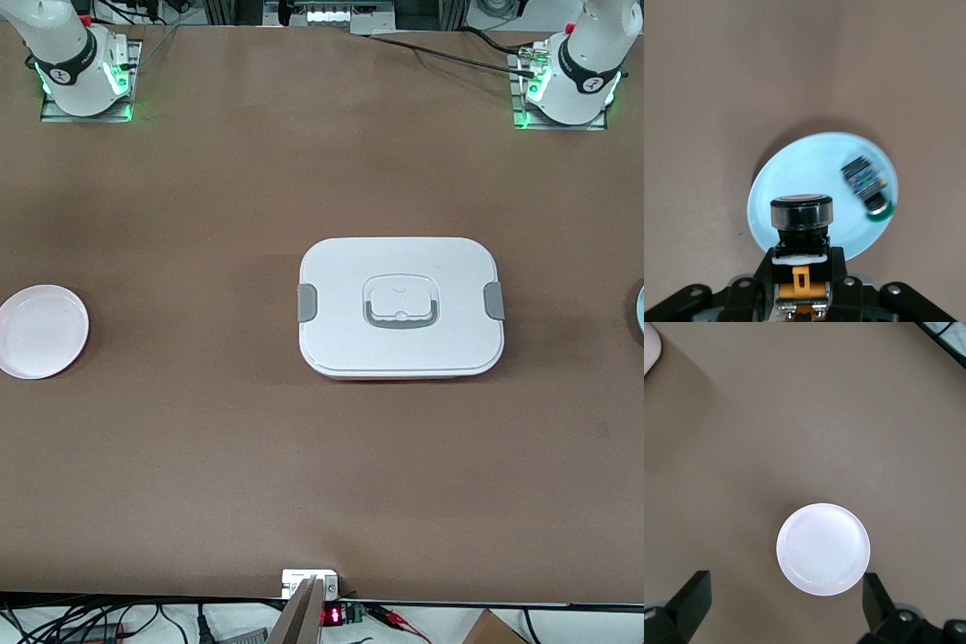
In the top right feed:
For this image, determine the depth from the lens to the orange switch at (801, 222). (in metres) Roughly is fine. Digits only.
0.14

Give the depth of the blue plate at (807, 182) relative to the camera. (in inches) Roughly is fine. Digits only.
12

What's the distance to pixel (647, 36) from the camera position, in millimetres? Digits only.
237

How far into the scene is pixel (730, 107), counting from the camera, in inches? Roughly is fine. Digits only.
11

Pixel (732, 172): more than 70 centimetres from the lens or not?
No.

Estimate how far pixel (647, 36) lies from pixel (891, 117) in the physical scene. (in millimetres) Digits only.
256

